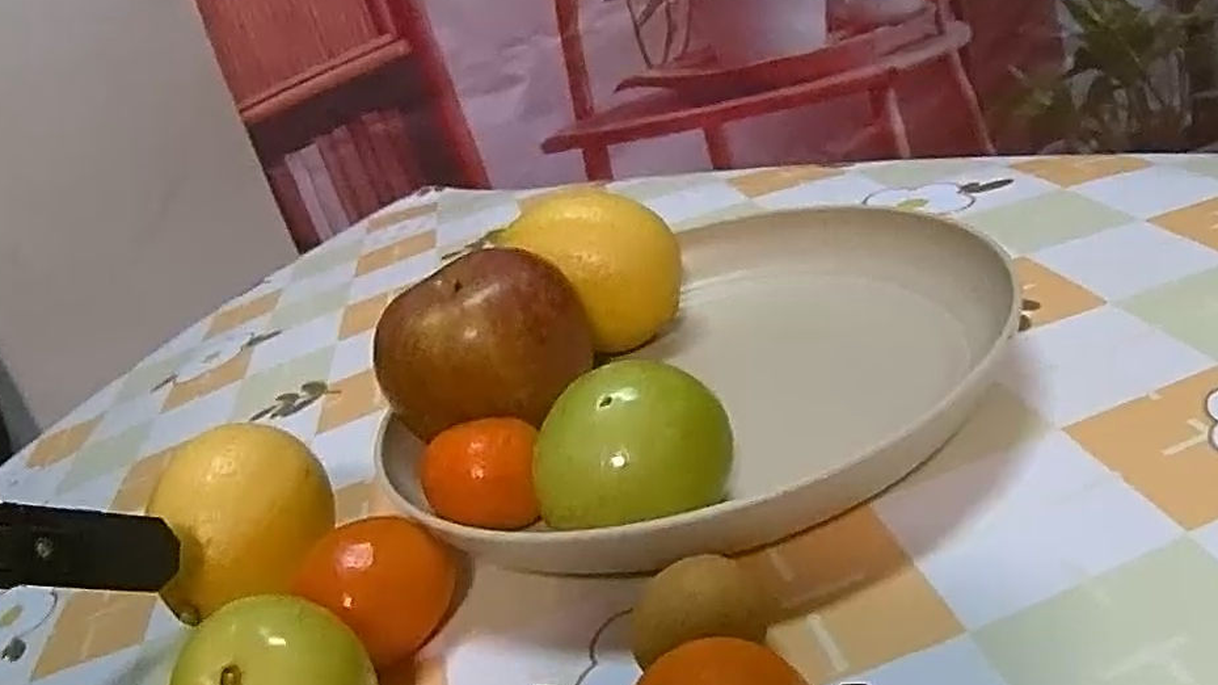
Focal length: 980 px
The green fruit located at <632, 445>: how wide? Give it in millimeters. 46 millimeters.
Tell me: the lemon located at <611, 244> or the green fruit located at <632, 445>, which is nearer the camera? The green fruit.
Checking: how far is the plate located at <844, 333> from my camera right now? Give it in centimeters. 30.8 centimeters.
